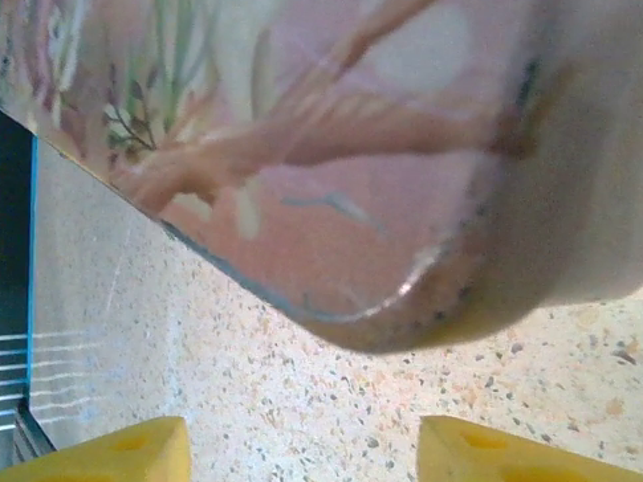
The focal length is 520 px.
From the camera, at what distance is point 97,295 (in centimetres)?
36.7

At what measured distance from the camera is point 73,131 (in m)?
0.109

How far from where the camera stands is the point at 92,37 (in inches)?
3.96

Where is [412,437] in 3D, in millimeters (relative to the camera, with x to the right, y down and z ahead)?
(25, 55, 144)

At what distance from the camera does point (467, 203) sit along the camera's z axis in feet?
0.127

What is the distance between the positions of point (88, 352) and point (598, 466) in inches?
15.11

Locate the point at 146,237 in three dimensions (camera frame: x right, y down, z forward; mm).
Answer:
(-102, -2, 298)

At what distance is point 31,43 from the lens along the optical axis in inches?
5.73

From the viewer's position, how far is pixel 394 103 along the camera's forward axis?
0.043 m

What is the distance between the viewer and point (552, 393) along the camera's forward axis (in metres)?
0.115

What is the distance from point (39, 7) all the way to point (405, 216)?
0.470 feet

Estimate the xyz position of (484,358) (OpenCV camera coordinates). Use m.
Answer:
(0.040, 0.029, 0.128)

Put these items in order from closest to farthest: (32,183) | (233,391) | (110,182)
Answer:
(110,182), (233,391), (32,183)

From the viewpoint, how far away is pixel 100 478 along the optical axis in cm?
6.8

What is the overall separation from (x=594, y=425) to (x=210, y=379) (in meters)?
0.167

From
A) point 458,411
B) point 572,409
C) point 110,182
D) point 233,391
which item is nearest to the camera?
point 110,182

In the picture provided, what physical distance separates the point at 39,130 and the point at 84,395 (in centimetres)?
31.2

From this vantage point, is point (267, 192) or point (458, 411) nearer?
point (267, 192)

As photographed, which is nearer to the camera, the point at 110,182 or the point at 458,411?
the point at 110,182

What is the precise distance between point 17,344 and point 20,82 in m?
0.562

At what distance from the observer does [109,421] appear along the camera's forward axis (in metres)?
0.342

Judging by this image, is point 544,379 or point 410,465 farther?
point 410,465
